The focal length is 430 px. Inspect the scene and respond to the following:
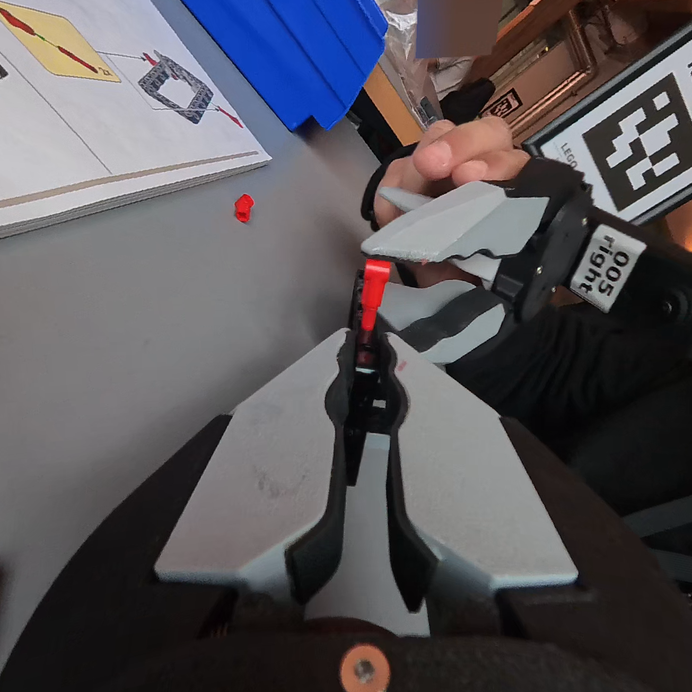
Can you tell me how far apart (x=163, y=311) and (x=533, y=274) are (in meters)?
0.172

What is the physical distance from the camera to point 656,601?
56 millimetres

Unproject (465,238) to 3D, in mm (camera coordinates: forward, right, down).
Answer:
(156, 45, -38)

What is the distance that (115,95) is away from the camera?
208mm

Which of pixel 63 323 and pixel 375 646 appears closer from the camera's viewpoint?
pixel 375 646

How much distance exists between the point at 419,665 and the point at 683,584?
0.326 m

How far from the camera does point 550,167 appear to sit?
0.179m

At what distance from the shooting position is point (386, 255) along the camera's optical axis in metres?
0.143

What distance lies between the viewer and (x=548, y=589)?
5.9 centimetres

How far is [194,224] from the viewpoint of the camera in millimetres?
213

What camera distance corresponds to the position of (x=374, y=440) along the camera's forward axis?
23.8 cm

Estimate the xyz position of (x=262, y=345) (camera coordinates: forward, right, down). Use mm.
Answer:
(206, -38, 1)

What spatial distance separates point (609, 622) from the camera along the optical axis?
5.4cm

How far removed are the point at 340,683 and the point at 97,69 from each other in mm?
253

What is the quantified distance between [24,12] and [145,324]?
0.140 m
